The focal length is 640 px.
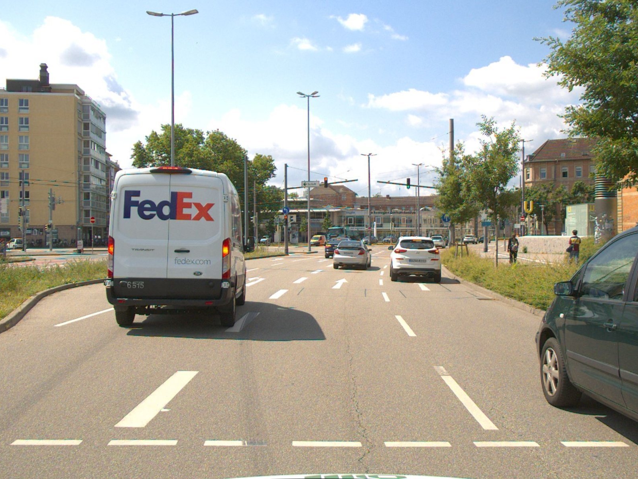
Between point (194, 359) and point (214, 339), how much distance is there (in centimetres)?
151

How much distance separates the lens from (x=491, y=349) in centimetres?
927

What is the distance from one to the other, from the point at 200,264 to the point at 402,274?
15.2 meters

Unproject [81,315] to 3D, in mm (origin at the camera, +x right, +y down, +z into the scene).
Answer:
(-4597, 1394, 12510)

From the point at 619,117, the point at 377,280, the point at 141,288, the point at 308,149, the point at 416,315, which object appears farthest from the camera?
the point at 308,149

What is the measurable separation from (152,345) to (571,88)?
8.02 metres

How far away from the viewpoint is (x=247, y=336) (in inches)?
396

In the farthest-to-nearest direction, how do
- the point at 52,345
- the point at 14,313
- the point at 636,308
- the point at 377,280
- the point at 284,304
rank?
the point at 377,280 → the point at 284,304 → the point at 14,313 → the point at 52,345 → the point at 636,308

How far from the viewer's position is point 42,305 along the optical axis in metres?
14.2

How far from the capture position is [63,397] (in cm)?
623

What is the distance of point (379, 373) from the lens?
7505 millimetres

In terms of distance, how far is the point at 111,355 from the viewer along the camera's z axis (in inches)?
330

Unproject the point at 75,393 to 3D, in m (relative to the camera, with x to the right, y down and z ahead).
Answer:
(-2.41, 1.45, 6.38)

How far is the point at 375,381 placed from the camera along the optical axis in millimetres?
7102

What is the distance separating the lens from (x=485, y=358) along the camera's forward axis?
852 centimetres

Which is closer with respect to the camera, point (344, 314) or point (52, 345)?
point (52, 345)

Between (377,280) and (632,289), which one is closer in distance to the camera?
(632,289)

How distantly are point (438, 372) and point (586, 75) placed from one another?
6.32 meters

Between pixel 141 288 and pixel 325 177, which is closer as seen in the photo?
pixel 141 288

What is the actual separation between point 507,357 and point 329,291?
1042 cm

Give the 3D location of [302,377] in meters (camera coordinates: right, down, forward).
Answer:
(-0.18, 1.50, 7.37)

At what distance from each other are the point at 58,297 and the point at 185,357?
28.7 ft

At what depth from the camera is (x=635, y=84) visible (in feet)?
31.9
